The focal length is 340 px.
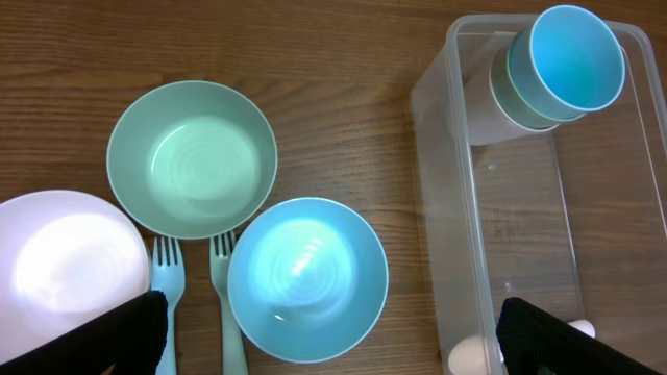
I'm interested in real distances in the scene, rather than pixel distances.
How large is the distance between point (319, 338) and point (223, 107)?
0.202 m

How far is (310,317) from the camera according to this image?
28.8 centimetres

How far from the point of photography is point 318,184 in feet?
1.018

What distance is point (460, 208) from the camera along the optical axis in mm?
245

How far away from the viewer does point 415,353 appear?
0.303m

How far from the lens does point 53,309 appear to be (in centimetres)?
25.4

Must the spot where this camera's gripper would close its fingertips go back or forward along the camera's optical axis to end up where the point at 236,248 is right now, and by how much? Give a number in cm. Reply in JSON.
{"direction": "forward", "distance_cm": 15.1}

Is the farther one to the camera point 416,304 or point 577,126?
point 577,126

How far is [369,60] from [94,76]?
0.819 ft

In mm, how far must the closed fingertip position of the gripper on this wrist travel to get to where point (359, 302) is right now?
195

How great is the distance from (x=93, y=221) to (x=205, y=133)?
110 millimetres

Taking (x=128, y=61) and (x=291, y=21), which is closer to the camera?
(x=128, y=61)

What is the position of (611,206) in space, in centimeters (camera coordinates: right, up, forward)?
(26.1, -1.7, 31.6)

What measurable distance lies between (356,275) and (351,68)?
19.9cm

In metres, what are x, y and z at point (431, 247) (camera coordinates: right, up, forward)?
(0.090, -0.054, 0.313)

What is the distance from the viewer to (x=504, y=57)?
0.242m

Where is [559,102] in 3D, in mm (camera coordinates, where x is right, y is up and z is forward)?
(147, 56, 219)

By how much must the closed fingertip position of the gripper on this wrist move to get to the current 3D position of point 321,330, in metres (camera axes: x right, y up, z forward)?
(-0.010, -0.083, 0.181)

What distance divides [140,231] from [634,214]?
424 mm

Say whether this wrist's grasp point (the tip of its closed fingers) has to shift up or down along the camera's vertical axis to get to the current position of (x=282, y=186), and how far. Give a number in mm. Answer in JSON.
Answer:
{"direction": "up", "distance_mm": 35}

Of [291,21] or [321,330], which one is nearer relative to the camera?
[321,330]

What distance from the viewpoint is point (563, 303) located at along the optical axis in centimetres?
33.8

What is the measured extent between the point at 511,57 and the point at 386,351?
256mm

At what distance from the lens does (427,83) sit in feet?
0.998

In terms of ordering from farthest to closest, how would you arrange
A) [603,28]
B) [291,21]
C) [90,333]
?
1. [291,21]
2. [603,28]
3. [90,333]

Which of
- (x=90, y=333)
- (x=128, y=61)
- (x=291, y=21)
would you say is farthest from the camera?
(x=291, y=21)

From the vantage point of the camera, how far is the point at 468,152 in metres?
0.235
